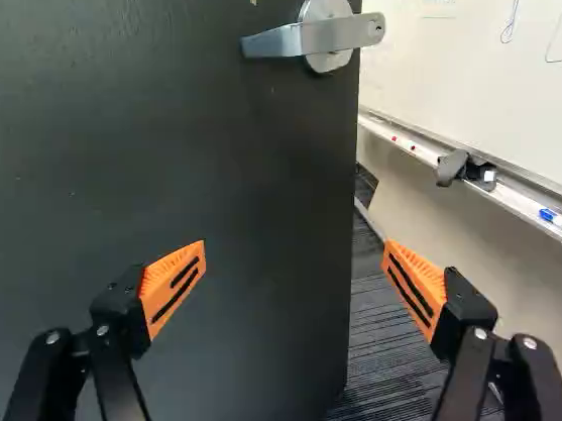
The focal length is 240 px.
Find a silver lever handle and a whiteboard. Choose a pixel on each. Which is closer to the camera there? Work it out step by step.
Silver lever handle: pixel (326, 33), depth ≈ 20.4 cm
Whiteboard: pixel (485, 62), depth ≈ 55.8 cm
Depths: 20.4 < 55.8
Answer: silver lever handle
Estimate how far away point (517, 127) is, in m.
0.518
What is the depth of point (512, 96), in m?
0.515
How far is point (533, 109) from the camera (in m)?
0.480
